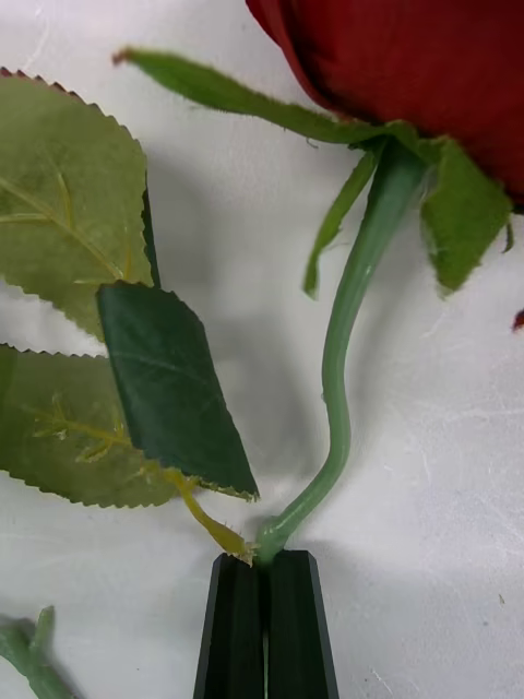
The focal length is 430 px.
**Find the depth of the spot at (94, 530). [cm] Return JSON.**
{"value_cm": 10.7}

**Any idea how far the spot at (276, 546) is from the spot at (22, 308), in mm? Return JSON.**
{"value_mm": 82}

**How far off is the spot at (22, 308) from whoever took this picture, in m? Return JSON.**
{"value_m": 0.100}

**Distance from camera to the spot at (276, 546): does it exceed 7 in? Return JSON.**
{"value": false}

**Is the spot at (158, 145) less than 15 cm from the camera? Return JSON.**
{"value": true}

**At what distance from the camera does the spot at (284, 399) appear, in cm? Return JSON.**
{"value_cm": 9.9}

